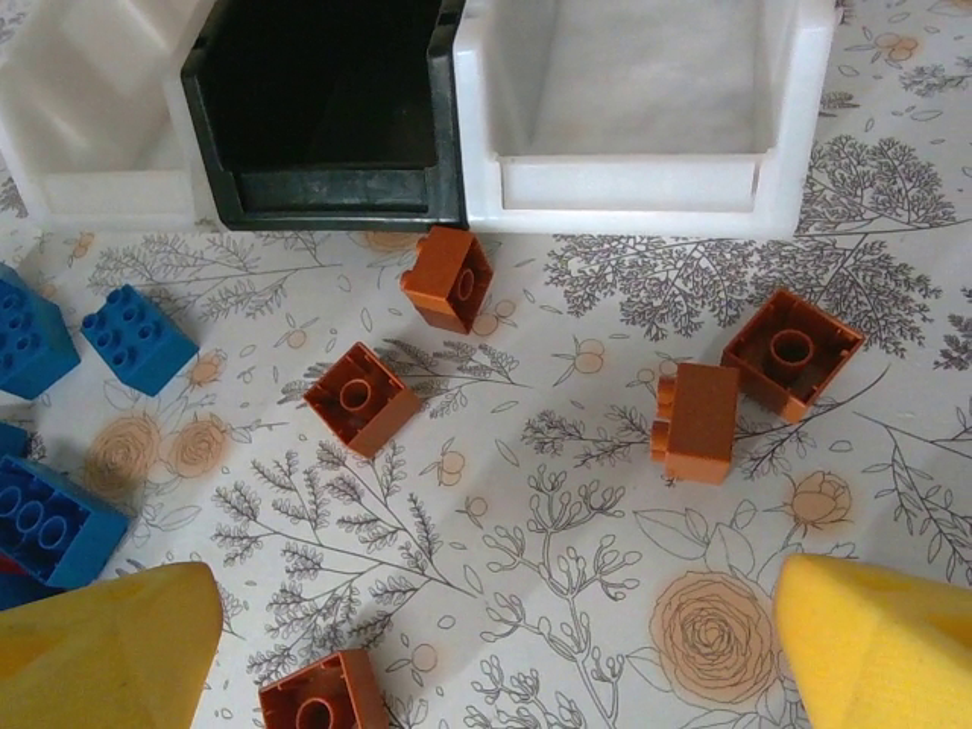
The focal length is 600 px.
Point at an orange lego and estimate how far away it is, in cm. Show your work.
Pixel: (792, 348)
Opposite edges: (752, 396), (821, 312)
Span in pixels = sqrt((821 - 752)**2 + (396 - 312)**2) = 109 px
Physical span ~ 3.6 cm
Depth = focal length * physical span / span in pixels = 600 * 3.6 / 109 = 19.8 cm
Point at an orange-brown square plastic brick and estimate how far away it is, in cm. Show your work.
Pixel: (359, 398)
Opposite edges: (331, 369), (394, 433)
Span in pixels = sqrt((394 - 331)**2 + (433 - 369)**2) = 90 px
Physical span ~ 3.6 cm
Depth = focal length * physical span / span in pixels = 600 * 3.6 / 90 = 24.0 cm
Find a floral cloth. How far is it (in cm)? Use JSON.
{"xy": [527, 580], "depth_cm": 20.7}
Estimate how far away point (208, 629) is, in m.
0.091
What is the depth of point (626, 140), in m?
0.269
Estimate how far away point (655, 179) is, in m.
0.210
